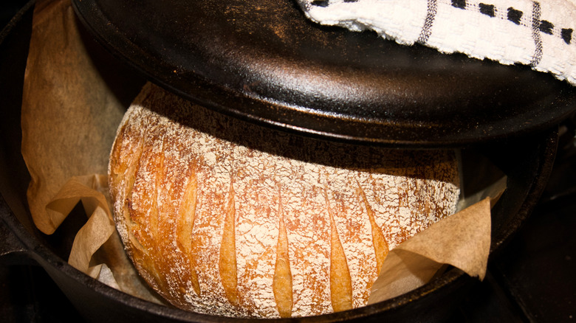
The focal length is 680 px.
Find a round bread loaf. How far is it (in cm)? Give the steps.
Location: (263, 211)
Opposite edges: (112, 193), (449, 214)
Apparent size = sqrt((449 - 112)**2 + (214 - 193)**2) = 338 px
Real size ~ 20.5 cm
Distance = focal length * real size / apparent size = 680 * 20.5 / 338 = 41.2 cm
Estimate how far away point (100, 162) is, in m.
0.55
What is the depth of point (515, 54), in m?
0.35
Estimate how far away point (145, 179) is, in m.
0.43
